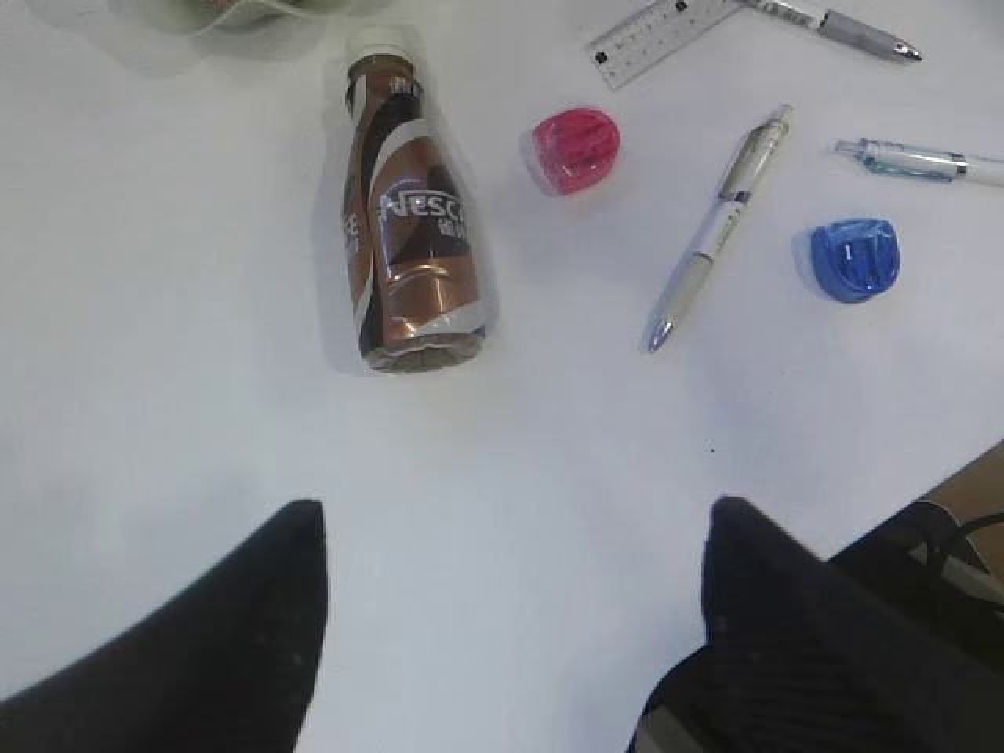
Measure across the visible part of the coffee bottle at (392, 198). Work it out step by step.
True span ≈ 5.1 cm
Endpoints: (344, 205), (456, 190)
Span in pixels = √((456 − 344)² + (205 − 190)²) = 113 px
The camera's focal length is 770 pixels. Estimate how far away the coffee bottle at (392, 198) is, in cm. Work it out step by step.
Distance from the camera = focal length × true span / span in pixels = 770 × 5.1 / 113 = 34.8 cm
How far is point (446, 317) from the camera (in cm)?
32.9
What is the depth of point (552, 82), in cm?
41.1
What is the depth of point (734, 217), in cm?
38.7
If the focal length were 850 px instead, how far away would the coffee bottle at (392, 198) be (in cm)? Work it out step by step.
Distance from the camera = focal length × true span / span in pixels = 850 × 5.1 / 113 = 38.4 cm
